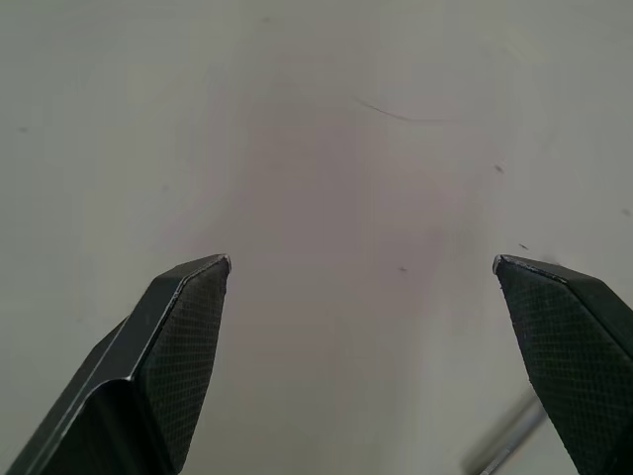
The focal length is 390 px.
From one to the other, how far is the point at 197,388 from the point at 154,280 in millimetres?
23

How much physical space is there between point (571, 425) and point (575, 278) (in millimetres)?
27

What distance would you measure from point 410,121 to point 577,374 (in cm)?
10.6

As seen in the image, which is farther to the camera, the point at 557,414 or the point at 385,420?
the point at 385,420

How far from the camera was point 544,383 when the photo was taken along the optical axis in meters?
0.079

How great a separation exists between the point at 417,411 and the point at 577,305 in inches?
3.03

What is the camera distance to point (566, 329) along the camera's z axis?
73 mm

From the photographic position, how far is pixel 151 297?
0.072 m

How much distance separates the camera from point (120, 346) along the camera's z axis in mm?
62

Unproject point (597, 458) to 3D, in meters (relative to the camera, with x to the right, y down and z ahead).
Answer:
(0.047, 0.036, 0.064)

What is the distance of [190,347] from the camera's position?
0.243 ft

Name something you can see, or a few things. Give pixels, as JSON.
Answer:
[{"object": "loose hex key", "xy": [515, 437]}]

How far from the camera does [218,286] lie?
93 mm

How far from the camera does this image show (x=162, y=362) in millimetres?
64

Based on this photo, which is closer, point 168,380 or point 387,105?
point 168,380

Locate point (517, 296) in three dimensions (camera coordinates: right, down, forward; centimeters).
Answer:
(4.8, 1.4, 9.1)

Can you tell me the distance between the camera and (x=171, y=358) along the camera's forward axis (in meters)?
0.067
